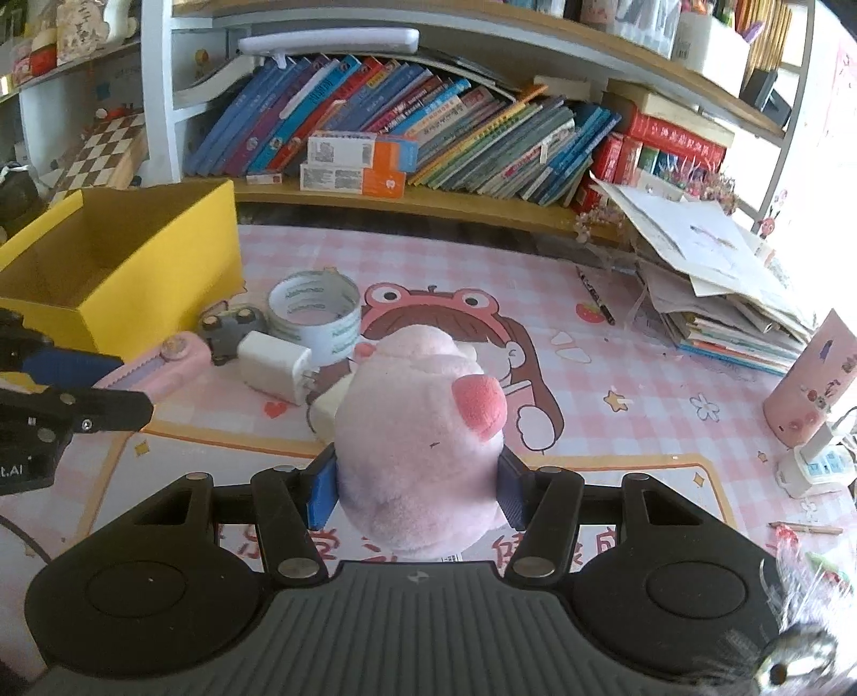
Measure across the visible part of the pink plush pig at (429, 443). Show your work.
Real span ≈ 5.2 cm
Opposite edges: (333, 438), (502, 448)
Span in the image = sqrt((502 - 333)^2 + (448 - 438)^2) = 169 px
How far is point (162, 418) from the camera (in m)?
0.266
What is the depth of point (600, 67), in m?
0.507
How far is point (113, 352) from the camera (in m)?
0.211
